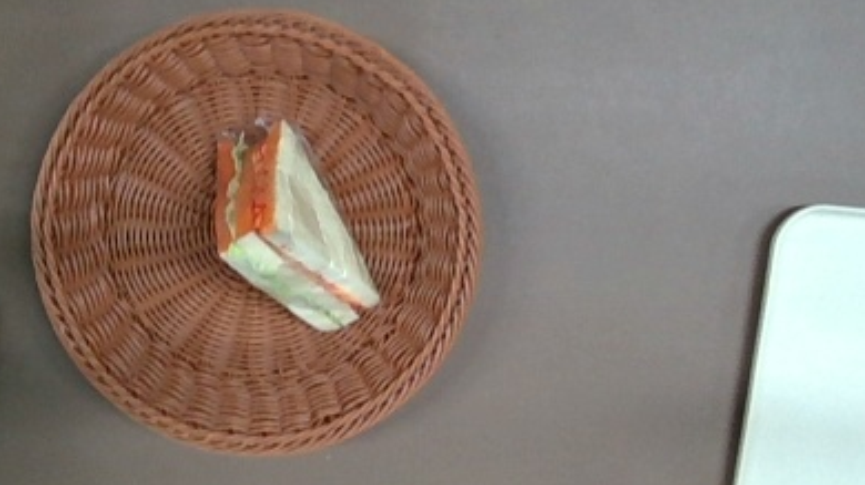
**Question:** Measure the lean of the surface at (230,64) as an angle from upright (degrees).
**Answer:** 31°.

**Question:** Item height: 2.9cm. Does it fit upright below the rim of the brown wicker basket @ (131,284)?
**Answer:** Yes.

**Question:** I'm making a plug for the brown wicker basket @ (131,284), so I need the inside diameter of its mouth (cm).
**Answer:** 27.2cm.

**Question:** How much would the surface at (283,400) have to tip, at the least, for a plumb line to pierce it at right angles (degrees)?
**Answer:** 50°.

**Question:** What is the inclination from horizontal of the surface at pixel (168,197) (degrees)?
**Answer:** 2°.

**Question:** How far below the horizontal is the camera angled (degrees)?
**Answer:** 80°.

